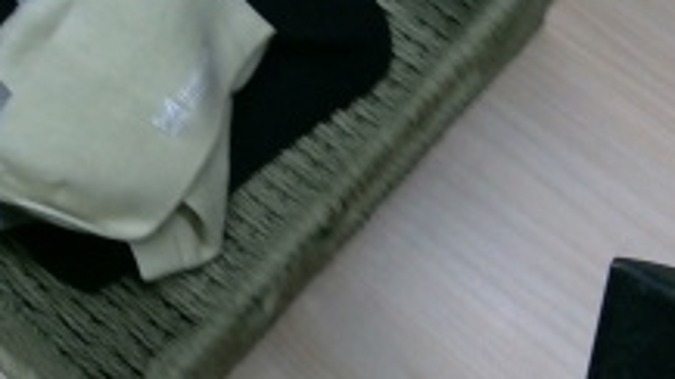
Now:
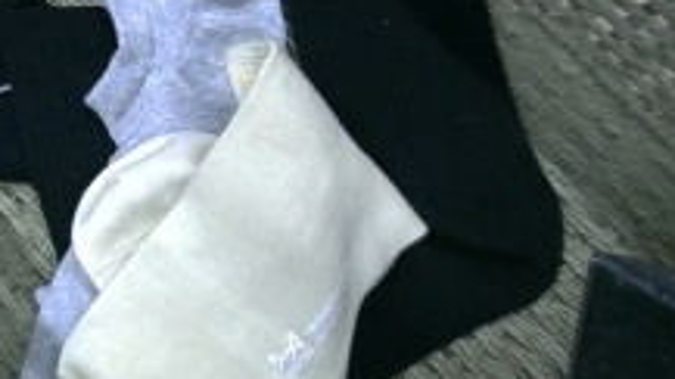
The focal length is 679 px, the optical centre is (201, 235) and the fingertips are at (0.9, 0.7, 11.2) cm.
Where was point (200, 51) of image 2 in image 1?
out of view
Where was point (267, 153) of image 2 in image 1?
out of view
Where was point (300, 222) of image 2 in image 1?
[162, 11]
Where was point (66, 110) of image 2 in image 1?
out of view
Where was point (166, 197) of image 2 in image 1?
[59, 15]
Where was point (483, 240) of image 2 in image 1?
[324, 40]
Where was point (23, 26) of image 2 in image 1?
out of view
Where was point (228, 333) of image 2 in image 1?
[117, 105]
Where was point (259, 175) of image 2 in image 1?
out of view
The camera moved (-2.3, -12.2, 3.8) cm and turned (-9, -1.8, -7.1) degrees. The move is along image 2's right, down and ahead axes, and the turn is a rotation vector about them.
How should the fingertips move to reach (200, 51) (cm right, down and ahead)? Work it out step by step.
Match in image 1: out of view, so can't triangulate
Depth by eye ≈ 24.4 cm
Right of the camera = (x - centre x) * depth / focal length = (200 - 201) * 24.4 / 679 = 0.0 cm
Down from the camera = (y - centre y) * depth / focal length = (51 - 235) * 24.4 / 679 = -6.6 cm
From the fingertips = (right, down, depth) - fingertips = (0.0, -6.6, 24.4) - (0.9, 0.7, 11.2) = (-0.9, -7.3, 13.2) cm
Would the fingertips close on that exact spot? no
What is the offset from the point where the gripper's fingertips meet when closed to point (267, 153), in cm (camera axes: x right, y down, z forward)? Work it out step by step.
Match in image 1: out of view, so can't triangulate
Depth by eye ≈ 20.3 cm
Right of the camera = (x - centre x) * depth / focal length = (267 - 201) * 20.3 / 679 = 2.0 cm
Down from the camera = (y - centre y) * depth / focal length = (153 - 235) * 20.3 / 679 = -2.5 cm
From the fingertips = (right, down, depth) - fingertips = (2.0, -2.5, 20.3) - (0.9, 0.7, 11.2) = (1.1, -3.2, 9.1) cm
Would the fingertips close on that exact spot? no
